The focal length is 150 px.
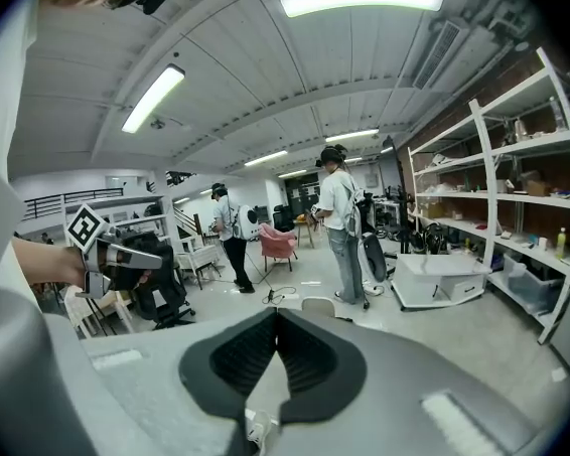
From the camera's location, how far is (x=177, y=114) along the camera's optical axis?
1.85 m

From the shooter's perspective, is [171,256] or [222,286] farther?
[222,286]

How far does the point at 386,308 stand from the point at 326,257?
177.5 cm

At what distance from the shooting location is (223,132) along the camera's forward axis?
2.61 meters

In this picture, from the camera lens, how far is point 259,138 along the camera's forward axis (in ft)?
11.56

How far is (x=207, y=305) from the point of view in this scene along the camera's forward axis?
1.83m

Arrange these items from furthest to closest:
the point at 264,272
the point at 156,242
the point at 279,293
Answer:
the point at 264,272, the point at 279,293, the point at 156,242

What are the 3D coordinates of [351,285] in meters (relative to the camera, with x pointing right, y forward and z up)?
(0.701, 1.463, -0.589)

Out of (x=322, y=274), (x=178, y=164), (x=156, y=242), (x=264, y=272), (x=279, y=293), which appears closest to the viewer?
(x=156, y=242)

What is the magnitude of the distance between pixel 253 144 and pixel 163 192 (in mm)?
2612

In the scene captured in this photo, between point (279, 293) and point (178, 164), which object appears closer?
point (279, 293)

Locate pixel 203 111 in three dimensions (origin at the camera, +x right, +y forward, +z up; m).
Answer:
(-1.328, 2.019, 1.992)

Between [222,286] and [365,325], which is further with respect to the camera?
[222,286]

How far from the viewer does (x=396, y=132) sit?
10.953 feet

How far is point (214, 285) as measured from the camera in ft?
8.10

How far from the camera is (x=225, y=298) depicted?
2.00 meters

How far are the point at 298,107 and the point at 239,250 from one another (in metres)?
2.47

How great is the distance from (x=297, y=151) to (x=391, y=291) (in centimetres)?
416.2

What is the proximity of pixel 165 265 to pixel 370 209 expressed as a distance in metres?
1.92

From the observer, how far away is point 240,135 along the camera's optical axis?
315.5cm

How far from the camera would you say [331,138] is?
10.671 ft

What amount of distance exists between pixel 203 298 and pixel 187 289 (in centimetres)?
61.7

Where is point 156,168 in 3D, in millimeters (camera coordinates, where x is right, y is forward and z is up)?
(-3068, 2862, 1480)
